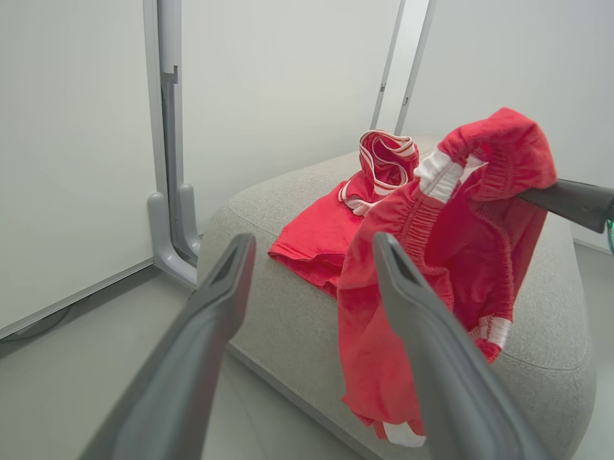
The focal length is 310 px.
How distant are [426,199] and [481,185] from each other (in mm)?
34

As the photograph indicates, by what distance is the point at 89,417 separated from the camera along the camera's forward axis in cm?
51.7

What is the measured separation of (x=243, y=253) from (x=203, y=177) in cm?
76.4

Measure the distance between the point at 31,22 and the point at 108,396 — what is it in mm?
592

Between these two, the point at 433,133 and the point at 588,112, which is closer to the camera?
the point at 588,112

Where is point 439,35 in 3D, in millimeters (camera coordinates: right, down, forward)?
(536, -791, 1200)

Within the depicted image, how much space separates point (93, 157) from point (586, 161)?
1465 mm

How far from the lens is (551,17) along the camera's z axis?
953mm

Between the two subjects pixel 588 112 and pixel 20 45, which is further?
pixel 588 112

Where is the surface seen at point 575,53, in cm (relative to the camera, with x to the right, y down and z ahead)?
(90.3, -59.5, 94.7)

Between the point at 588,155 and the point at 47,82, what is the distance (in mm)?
1502

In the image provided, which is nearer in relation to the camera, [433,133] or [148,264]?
[148,264]

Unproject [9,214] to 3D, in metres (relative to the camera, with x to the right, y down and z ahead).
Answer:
(-0.464, -0.024, 0.492)

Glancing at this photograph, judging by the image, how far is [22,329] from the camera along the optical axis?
0.63 metres

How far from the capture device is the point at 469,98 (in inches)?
47.49

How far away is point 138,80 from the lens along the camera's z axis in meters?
0.57

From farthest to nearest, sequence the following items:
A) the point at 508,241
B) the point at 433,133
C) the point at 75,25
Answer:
1. the point at 433,133
2. the point at 75,25
3. the point at 508,241

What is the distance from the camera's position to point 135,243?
71.3 cm

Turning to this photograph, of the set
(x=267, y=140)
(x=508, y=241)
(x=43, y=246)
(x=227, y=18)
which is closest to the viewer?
(x=508, y=241)

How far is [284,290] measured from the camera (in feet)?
1.38

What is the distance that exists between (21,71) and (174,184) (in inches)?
13.38

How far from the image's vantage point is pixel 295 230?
1.374ft

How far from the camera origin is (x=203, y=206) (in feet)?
2.76
